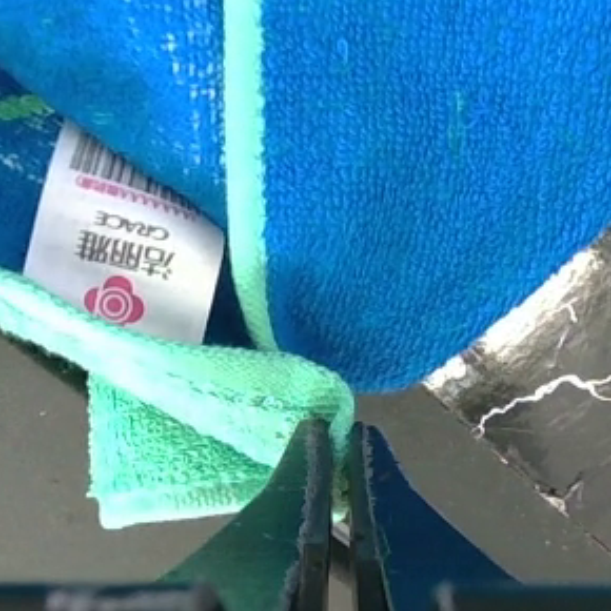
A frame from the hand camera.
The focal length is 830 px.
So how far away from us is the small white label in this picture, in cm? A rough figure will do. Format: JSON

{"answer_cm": 13}

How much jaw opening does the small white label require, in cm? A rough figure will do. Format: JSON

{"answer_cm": 3}

